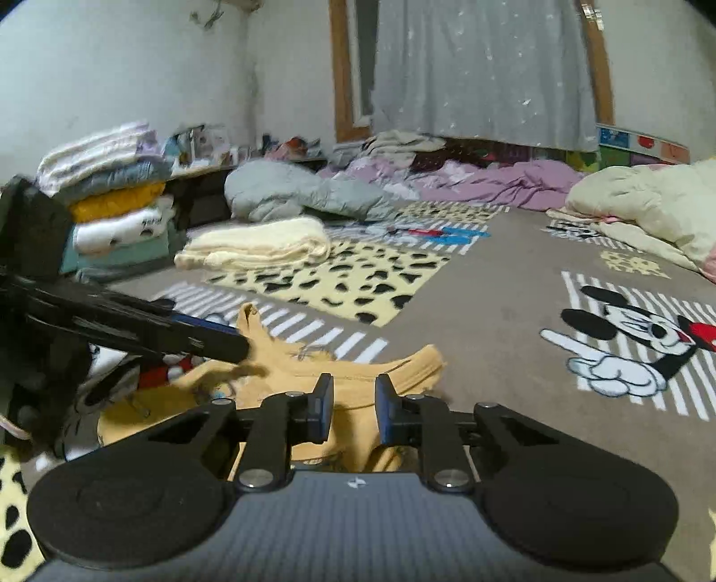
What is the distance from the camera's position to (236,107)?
197.5cm

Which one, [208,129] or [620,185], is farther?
[208,129]

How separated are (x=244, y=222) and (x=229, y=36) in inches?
77.97

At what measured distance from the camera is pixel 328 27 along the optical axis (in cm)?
155.9

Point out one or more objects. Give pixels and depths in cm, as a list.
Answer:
- folded white garment (117, 229): 46.4 cm

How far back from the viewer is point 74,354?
150 mm

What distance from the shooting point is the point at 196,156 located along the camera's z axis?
1.545m

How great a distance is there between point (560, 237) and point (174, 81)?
217.6cm

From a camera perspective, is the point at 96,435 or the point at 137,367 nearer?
the point at 96,435

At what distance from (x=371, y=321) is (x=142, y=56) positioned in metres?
2.162

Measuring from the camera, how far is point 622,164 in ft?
3.469

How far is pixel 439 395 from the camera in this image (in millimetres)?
216

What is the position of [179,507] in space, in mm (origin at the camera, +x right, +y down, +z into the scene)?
(-29, 35, 43)

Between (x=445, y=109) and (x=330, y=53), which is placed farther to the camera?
(x=330, y=53)

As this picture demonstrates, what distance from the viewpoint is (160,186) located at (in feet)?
1.713

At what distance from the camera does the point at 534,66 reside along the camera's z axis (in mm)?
1067

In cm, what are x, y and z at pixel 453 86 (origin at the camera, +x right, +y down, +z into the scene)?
(49.2, -104.9, 131.8)

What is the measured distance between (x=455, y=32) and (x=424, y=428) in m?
1.821
